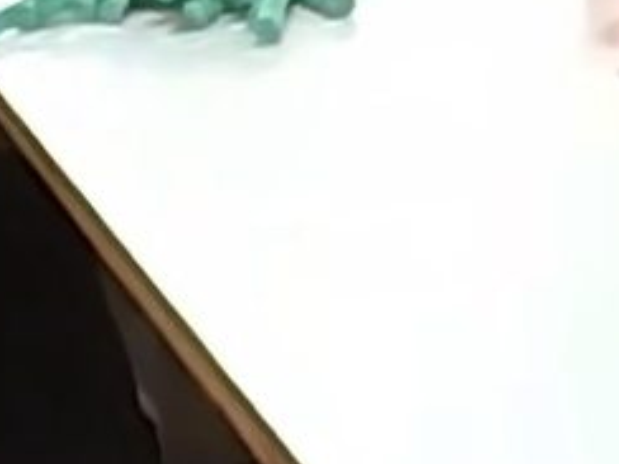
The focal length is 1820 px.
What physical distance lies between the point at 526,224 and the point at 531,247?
1.7cm

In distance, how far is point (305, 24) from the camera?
692mm

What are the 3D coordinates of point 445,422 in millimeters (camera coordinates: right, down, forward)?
(73, 102, 983)

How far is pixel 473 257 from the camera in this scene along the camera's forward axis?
894 mm

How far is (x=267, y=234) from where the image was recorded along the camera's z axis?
846mm

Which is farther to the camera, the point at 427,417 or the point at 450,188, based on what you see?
the point at 427,417

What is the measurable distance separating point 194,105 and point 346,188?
0.349ft

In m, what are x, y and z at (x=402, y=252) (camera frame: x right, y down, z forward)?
(0.044, 0.010, 0.866)

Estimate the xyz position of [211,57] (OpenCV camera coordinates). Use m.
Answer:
(-0.038, -0.068, 0.706)

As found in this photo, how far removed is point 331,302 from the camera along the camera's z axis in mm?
901

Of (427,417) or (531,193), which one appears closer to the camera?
(531,193)

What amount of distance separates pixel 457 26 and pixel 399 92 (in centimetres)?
9.4

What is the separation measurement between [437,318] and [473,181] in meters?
0.103

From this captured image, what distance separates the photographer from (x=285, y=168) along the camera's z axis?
801 millimetres

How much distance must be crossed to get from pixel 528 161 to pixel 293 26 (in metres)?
0.184

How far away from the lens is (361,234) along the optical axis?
85.4cm

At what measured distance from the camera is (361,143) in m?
0.789

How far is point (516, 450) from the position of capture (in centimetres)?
99.5

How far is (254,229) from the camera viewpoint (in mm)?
839

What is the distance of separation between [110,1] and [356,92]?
0.364ft
